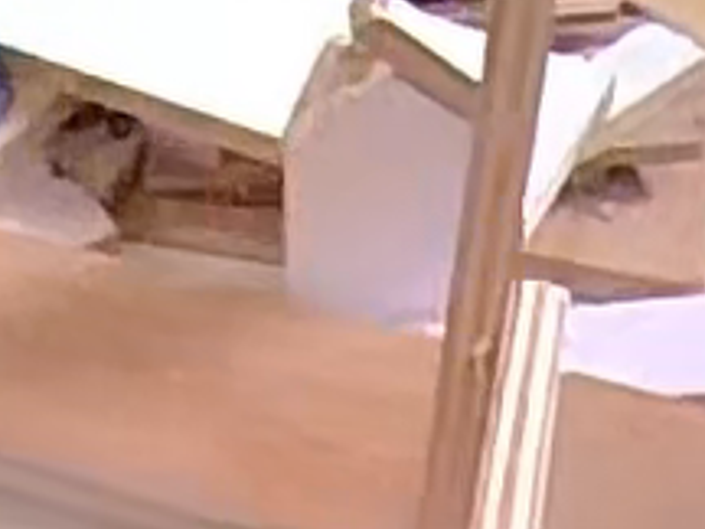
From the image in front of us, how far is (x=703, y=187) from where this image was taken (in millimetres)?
998

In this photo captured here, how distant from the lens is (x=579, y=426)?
2.601 feet

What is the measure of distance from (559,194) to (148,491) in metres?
0.307

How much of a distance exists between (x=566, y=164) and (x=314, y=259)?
0.198 metres

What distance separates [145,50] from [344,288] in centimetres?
19.9

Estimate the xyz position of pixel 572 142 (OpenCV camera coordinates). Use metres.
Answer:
(0.104, -0.058, 0.981)

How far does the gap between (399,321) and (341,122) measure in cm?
9.3

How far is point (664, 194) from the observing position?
996mm

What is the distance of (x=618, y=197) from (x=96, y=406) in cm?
31.6

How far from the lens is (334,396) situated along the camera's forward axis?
0.799 m

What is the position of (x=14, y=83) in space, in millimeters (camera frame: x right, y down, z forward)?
(-152, -82, 904)

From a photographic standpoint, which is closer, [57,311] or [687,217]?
[57,311]

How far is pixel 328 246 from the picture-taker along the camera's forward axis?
2.726ft

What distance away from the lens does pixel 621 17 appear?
1017mm

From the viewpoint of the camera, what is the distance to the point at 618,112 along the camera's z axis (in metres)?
0.980

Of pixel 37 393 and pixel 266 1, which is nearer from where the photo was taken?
pixel 37 393

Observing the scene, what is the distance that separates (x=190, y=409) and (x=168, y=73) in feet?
0.771

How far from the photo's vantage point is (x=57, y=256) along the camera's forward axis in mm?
843

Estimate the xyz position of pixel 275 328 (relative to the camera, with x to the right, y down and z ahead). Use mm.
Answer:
(-31, 26, 821)

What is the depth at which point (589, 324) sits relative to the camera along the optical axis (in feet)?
2.768

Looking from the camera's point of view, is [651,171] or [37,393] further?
[651,171]
